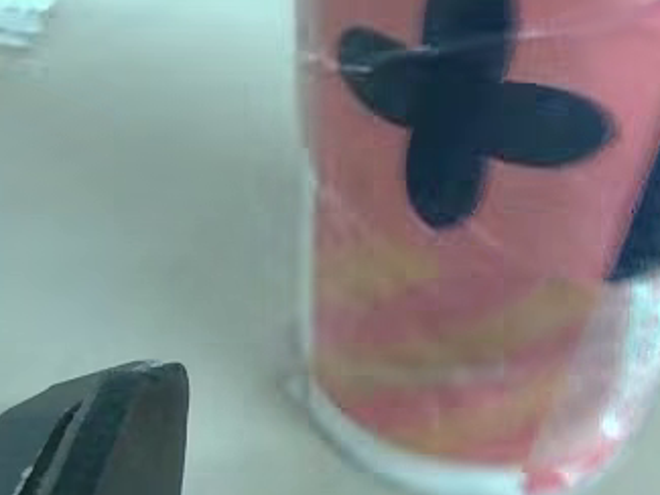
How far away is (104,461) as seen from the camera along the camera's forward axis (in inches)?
2.75

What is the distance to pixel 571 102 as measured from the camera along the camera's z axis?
0.083 meters

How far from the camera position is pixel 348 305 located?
11.9 cm

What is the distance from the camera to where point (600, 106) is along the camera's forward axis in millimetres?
83

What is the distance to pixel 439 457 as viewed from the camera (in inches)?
5.03

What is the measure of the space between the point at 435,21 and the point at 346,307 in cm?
4.9

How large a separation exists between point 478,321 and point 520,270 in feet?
0.036

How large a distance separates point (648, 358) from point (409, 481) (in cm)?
4.5

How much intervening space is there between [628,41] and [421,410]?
66mm

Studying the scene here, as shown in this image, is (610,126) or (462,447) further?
(462,447)

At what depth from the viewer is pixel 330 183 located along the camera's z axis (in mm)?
109

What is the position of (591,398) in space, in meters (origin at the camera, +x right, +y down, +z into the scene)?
(0.040, 0.023, 0.118)

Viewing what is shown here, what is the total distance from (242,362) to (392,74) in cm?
7.8

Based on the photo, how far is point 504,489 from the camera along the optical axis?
0.130 m

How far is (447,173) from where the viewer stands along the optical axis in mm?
93

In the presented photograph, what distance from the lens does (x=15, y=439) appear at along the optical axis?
0.234 feet

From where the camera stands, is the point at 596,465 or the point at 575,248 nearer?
the point at 575,248

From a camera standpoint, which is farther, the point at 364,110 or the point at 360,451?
the point at 360,451

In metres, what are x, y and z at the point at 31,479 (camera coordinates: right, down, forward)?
(-0.025, 0.019, 0.066)

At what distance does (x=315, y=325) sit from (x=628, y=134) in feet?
0.216

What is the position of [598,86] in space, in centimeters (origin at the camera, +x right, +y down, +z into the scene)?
(2.8, -1.6, 8.2)
